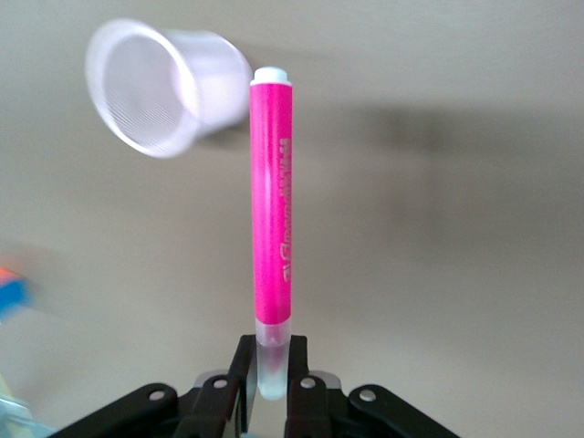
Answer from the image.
How wide is the pink marker, for grasping purposes?
Answer: 0.6 inches
Measure the pink marker for me, longest side.
Answer: 5.2 inches
What's the depth to the pink marker?
Answer: 4.5 inches
